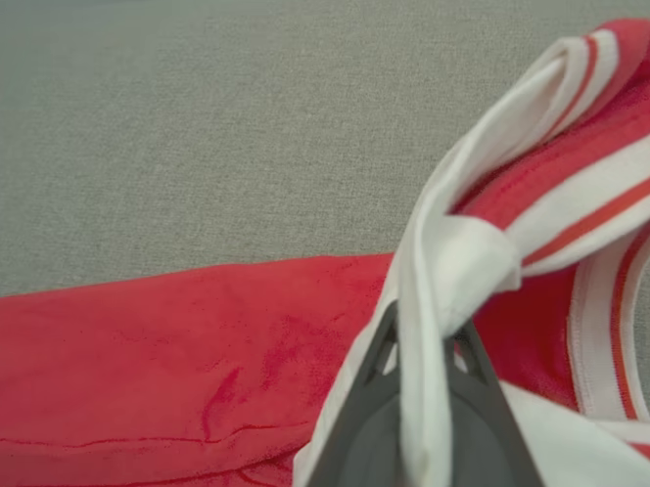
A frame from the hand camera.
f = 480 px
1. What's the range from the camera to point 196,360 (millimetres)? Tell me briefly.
It's 237 mm away.
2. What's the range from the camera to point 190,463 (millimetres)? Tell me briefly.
It's 209 mm away.
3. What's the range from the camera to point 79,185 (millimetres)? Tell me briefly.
It's 329 mm away.
